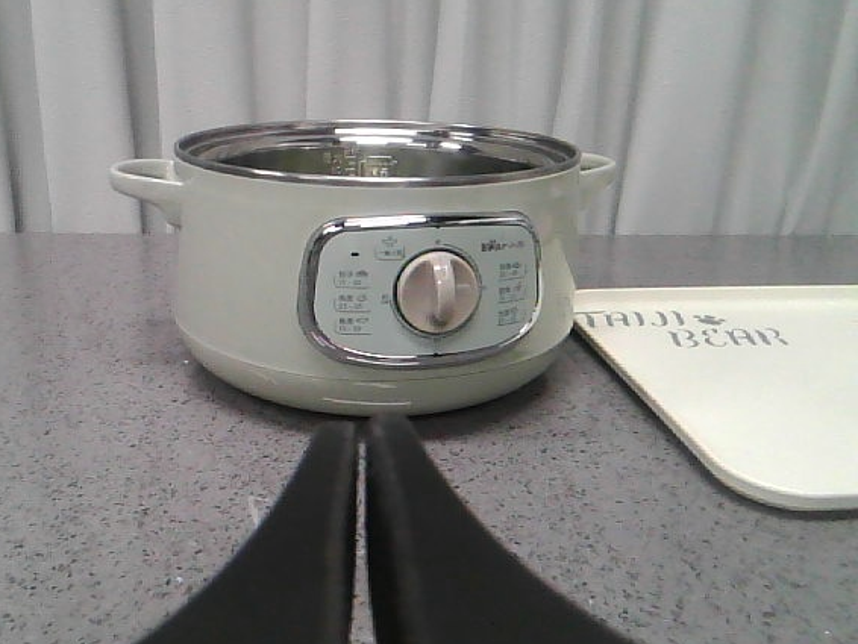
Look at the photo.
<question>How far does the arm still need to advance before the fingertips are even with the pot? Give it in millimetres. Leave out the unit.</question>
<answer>223</answer>
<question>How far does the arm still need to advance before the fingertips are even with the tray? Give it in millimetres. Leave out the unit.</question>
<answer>310</answer>
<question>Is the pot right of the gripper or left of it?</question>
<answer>right</answer>
